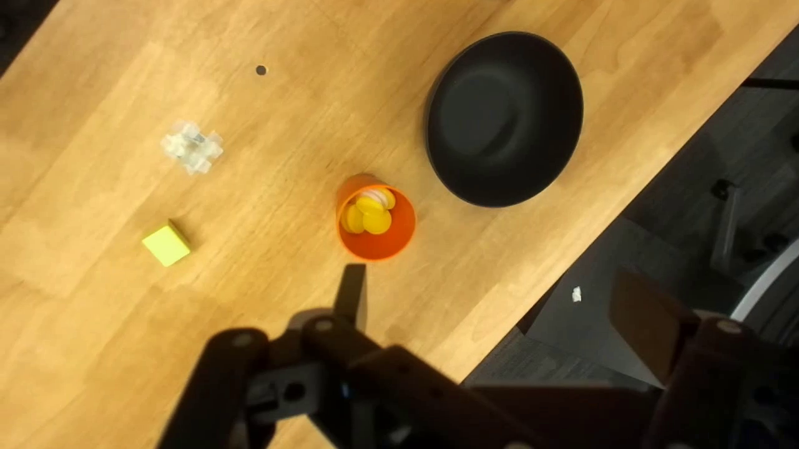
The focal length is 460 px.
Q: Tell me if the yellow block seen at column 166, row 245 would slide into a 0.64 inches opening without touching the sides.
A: No.
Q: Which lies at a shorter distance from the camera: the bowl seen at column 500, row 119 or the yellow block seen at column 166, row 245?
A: The yellow block is the nearer one.
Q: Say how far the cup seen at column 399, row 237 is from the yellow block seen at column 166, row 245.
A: Looks like 8.9 inches.
